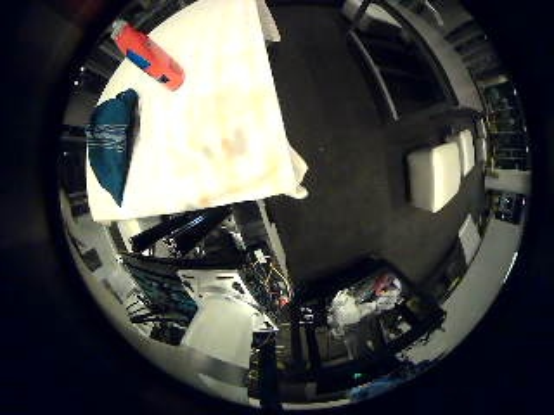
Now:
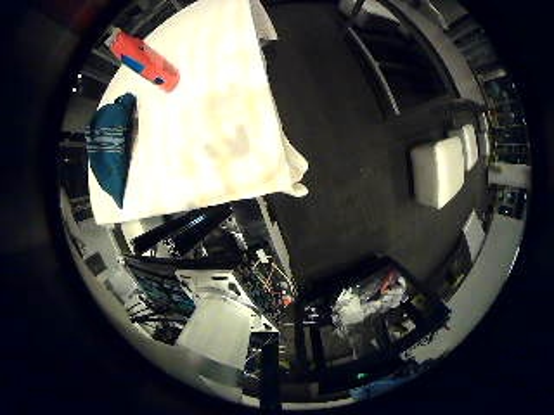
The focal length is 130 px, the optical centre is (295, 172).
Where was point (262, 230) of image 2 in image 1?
[260, 231]
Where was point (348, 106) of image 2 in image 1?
[348, 109]
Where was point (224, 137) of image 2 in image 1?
[229, 138]
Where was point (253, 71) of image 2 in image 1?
[259, 73]
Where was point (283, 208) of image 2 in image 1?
[281, 209]
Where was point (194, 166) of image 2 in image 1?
[198, 167]
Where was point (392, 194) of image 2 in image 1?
[389, 197]
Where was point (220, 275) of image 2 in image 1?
[225, 275]
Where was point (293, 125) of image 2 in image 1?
[293, 125]
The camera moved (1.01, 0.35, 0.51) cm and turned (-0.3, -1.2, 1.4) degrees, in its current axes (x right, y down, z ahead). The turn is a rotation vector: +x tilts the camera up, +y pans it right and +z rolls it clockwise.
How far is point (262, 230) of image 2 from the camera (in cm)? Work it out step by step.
In image 1: (260, 231)
Lens distortion: small
With the camera's turn undone = (260, 231) rotated by (0.3, 1.2, -1.4) degrees = (264, 231)
Shift in x = 264 - 262 = 2 px, too small to triangulate
Estimated depth ~ 50.0 cm
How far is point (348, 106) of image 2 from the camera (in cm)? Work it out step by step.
In image 1: (348, 109)
Lens distortion: too large to triangulate
Estimated depth ~ 82.3 cm
